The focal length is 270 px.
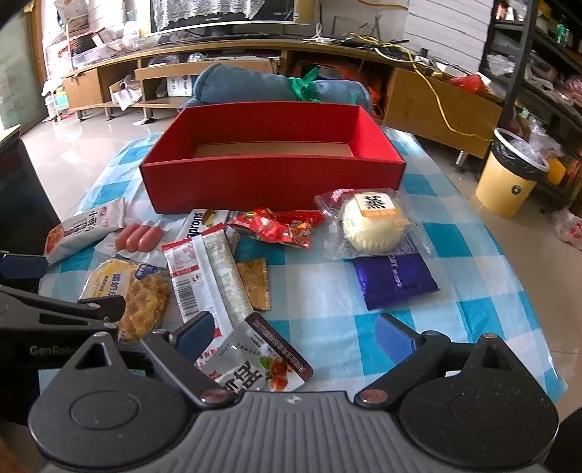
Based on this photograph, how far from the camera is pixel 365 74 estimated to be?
2.777ft

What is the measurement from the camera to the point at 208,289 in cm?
20.5

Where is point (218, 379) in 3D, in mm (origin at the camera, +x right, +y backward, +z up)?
(-52, -167, -87)

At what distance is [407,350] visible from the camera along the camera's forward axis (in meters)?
0.096

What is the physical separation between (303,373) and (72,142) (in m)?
1.651

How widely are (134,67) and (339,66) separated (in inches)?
46.54

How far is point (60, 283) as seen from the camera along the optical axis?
8.63 inches

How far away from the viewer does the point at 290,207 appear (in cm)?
29.0

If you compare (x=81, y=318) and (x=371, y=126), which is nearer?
(x=81, y=318)

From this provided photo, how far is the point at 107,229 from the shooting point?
250 millimetres

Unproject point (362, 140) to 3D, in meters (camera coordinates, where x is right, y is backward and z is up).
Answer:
(0.101, -0.360, 0.164)

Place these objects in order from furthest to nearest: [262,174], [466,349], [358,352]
[262,174] > [358,352] > [466,349]

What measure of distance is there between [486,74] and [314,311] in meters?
1.271

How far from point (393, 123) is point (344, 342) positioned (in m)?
0.880

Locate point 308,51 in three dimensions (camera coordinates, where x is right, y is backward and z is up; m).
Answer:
(0.058, -0.809, 0.756)

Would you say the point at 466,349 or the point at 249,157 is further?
the point at 249,157

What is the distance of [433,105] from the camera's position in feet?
2.389

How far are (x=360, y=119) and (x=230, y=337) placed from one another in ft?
1.140

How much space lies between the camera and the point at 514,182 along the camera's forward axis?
2.166 ft

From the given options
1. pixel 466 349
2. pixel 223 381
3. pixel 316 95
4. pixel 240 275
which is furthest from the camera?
pixel 316 95

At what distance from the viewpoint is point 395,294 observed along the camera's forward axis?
0.728 feet

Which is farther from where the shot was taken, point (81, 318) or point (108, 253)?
point (108, 253)

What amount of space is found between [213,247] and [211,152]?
0.221 m
